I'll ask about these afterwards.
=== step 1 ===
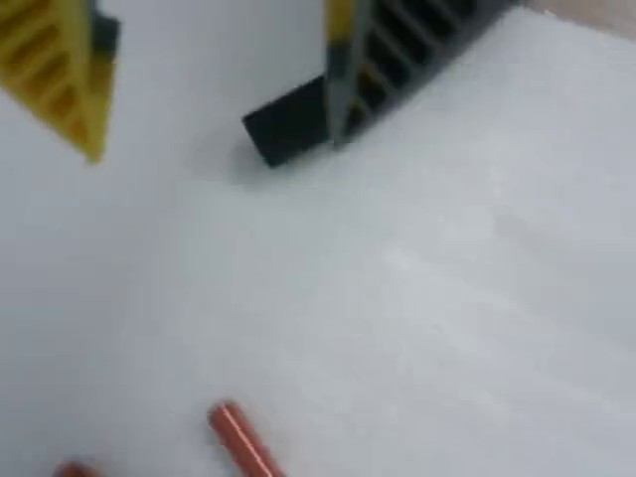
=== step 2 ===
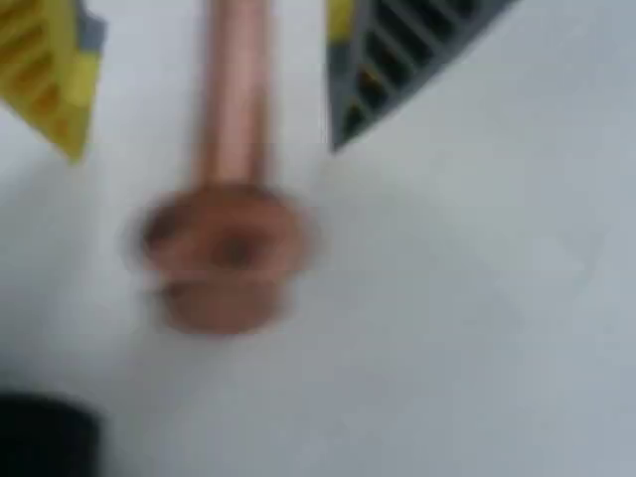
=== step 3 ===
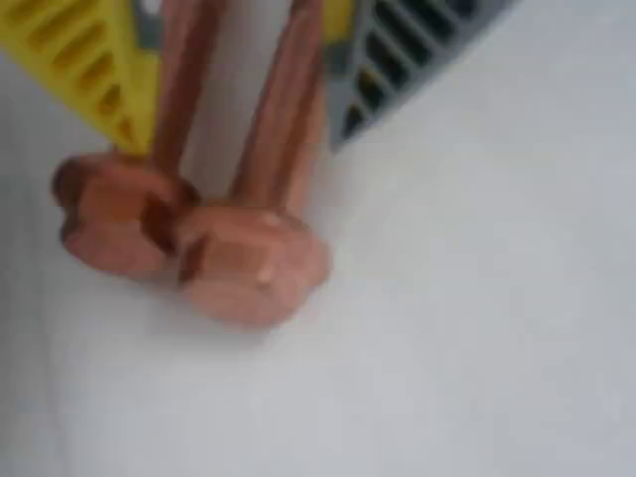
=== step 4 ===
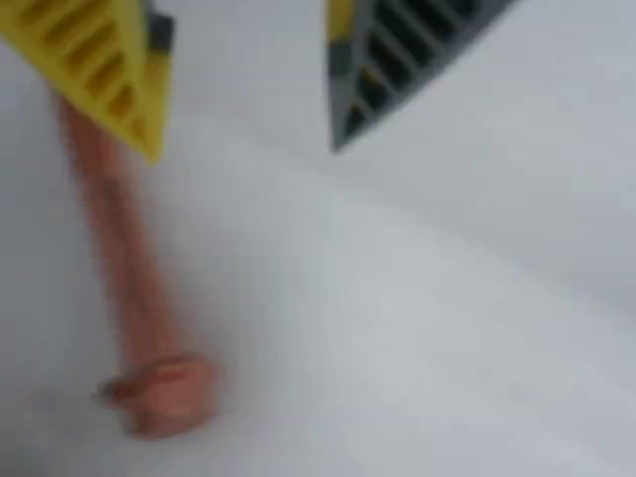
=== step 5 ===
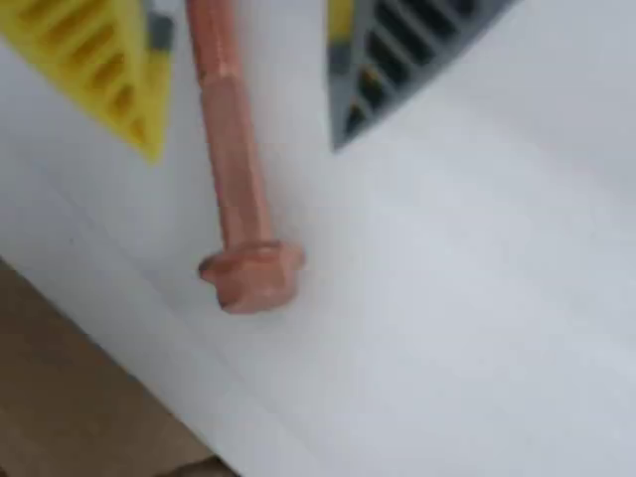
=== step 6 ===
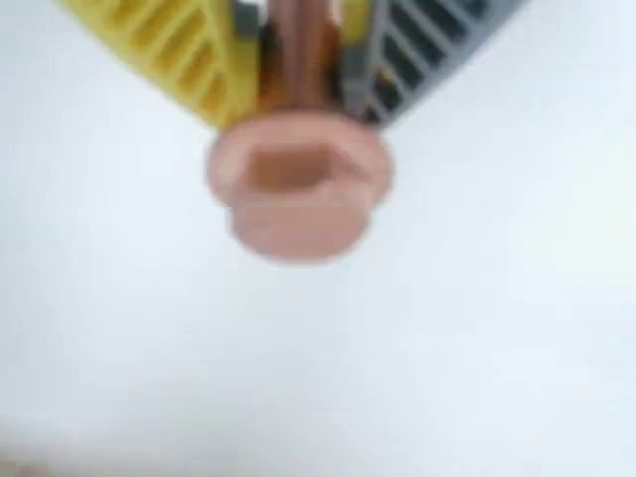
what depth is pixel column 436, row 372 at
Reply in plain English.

The distance from the camera to pixel column 436, row 372 is 12.8 inches.

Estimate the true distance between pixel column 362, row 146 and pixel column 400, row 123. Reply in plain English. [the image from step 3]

The distance from pixel column 362, row 146 to pixel column 400, row 123 is 0.5 inches.

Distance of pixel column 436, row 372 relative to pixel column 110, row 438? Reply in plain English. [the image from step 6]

Taking depth into account, pixel column 110, row 438 and pixel column 436, row 372 are 8.7 inches apart.

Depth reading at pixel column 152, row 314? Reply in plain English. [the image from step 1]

Seen from the camera, pixel column 152, row 314 lies at a depth of 10.6 inches.

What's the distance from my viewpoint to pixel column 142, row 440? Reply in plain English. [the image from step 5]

The distance from the camera to pixel column 142, row 440 comes out to 6.7 inches.

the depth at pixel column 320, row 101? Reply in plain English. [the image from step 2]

From the lens, pixel column 320, row 101 is about 4.3 inches away.

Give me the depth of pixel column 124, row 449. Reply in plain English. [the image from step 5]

The distance between the lens and pixel column 124, row 449 is 6.7 inches.

